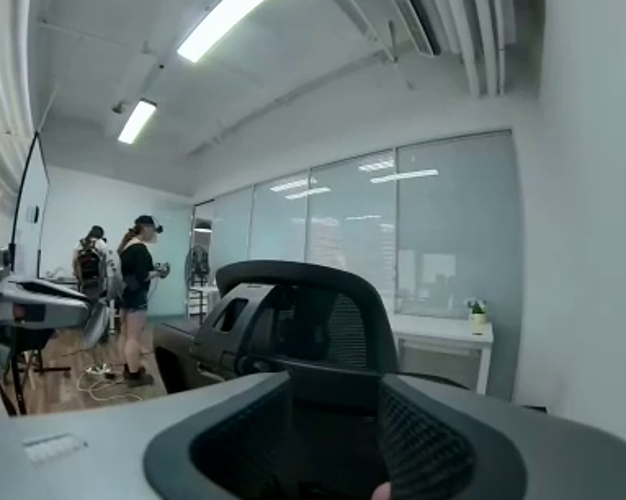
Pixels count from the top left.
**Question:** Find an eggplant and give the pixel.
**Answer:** There isn't an eggplant in this view.

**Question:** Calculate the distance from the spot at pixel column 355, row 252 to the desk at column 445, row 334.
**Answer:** 4.1 feet

